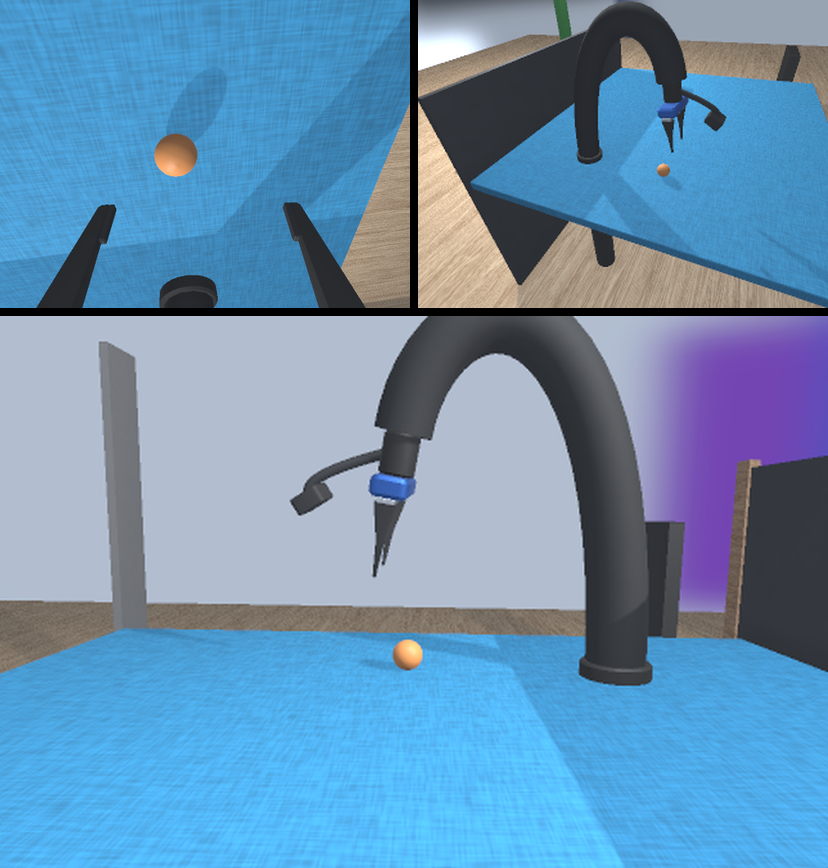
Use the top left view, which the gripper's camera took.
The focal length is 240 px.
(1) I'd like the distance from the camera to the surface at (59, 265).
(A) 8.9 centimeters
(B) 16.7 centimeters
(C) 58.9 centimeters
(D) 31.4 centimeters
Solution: D
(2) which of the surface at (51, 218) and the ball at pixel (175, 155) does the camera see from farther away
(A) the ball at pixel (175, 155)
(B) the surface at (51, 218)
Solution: B
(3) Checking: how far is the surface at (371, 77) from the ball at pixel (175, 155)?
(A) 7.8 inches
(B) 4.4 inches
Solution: A
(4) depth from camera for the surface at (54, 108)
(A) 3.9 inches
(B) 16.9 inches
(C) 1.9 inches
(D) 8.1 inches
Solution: D
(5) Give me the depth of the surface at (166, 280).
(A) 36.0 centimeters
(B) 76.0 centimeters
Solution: A
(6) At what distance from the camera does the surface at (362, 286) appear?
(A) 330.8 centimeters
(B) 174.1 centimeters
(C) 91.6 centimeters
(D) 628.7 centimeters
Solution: B
